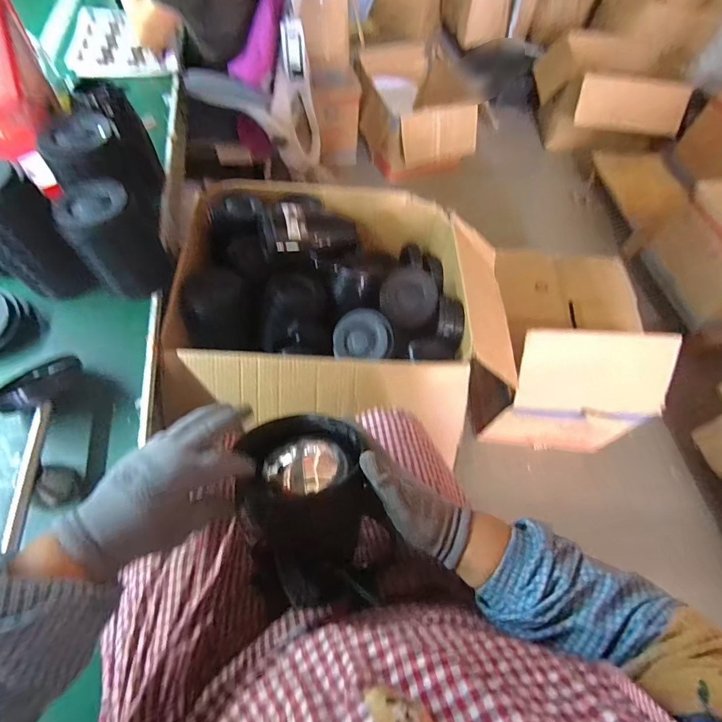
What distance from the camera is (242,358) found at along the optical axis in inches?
28.47

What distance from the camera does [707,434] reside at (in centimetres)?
131.3

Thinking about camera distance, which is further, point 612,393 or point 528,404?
point 528,404

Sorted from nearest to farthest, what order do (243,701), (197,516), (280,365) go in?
1. (243,701)
2. (197,516)
3. (280,365)

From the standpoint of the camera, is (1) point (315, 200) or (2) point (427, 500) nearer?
(2) point (427, 500)

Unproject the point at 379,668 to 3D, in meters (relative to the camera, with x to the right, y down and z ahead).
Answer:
(0.012, 0.196, 0.257)

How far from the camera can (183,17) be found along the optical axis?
3.652 feet

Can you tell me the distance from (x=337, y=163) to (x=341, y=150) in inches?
2.64

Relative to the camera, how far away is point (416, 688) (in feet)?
0.80

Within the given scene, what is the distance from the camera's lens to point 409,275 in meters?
0.82

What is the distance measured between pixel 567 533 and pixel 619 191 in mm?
1664

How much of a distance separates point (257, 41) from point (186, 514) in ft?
4.28

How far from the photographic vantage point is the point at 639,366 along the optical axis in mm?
1164

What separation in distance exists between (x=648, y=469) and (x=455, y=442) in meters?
1.10

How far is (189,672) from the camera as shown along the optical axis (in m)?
0.37

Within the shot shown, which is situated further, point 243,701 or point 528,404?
point 528,404

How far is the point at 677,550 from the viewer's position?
4.376 feet

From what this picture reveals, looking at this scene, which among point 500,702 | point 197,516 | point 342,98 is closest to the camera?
point 500,702

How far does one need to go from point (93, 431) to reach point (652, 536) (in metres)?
1.67

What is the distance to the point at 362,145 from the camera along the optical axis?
213.7 centimetres

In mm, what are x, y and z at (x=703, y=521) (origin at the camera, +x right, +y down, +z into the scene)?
(1168, 546, 1350)

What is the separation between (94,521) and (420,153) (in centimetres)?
200.7

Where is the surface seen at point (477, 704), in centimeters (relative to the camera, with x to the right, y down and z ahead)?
(6.5, 19.3, 22.6)
